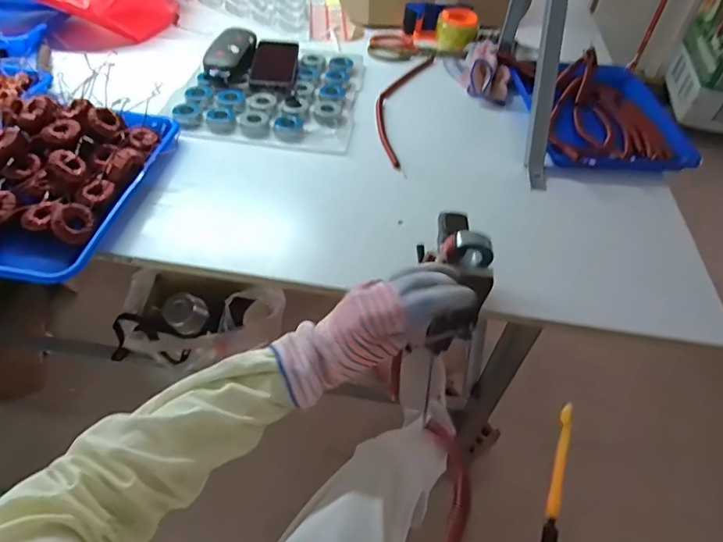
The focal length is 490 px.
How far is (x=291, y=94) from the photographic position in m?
0.810

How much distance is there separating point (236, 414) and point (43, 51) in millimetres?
838

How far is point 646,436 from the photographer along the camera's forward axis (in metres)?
1.080

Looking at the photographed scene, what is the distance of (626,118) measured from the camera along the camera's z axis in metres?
0.823

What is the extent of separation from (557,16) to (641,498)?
96.0 centimetres

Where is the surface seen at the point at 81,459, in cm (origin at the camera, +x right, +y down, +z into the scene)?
(-18.8, 12.7, 32.6)

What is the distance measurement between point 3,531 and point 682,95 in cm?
260.9

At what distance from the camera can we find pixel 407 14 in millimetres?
1008

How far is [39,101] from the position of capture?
656 millimetres

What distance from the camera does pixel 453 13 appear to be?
3.219ft

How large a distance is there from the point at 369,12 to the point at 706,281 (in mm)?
815

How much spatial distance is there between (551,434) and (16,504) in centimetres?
118.4

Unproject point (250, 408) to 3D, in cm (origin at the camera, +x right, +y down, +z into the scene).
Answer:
(-8.5, 10.5, 37.0)

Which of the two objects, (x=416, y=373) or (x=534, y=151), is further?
(x=416, y=373)

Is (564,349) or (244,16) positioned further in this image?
(564,349)

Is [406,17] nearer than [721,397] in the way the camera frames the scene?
Yes

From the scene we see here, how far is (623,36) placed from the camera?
2.157 metres

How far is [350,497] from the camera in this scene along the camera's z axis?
56.4cm

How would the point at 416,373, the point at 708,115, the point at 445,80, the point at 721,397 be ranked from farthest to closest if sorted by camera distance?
the point at 708,115
the point at 721,397
the point at 416,373
the point at 445,80

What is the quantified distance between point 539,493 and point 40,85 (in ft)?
4.323

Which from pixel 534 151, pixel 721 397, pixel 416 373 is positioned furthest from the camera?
pixel 721 397

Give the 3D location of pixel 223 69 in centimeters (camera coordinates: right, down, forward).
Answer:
(-23.0, -33.7, 81.0)

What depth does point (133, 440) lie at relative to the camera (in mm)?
348
